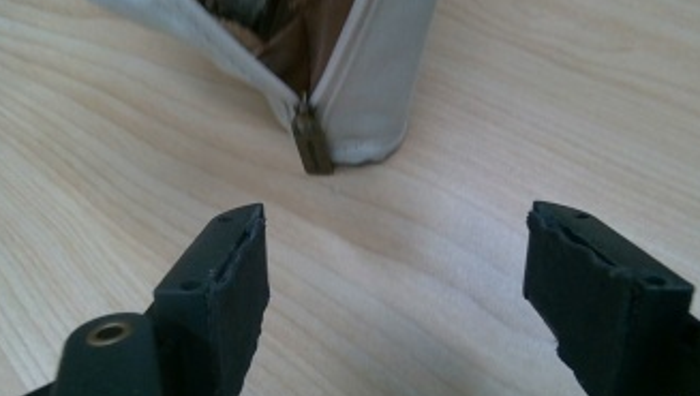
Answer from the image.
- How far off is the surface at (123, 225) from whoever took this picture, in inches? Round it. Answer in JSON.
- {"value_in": 6}
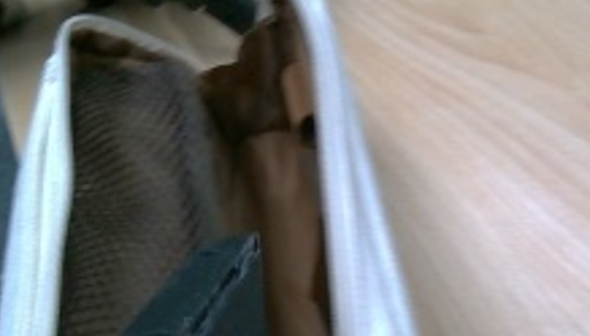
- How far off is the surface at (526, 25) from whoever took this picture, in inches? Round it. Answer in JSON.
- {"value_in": 13}
